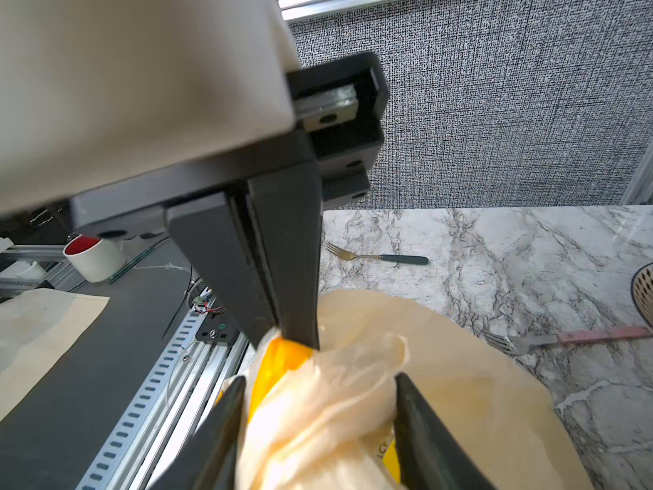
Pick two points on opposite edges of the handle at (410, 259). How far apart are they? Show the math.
True size ≈ 9.1 cm
Edge pixels: (379, 257), (429, 261)
Size in the image = √((429 - 379)² + (261 - 257)²) = 50 px
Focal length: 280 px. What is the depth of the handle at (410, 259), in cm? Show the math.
Distance = focal length · true size / size in the image = 280 · 9.1 / 50 = 51.0 cm
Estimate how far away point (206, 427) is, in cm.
7.1
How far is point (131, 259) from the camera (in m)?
0.66
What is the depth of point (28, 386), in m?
0.45
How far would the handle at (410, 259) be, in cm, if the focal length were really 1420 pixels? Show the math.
Distance = focal length · true size / size in the image = 1420 · 9.1 / 50 = 258.4 cm
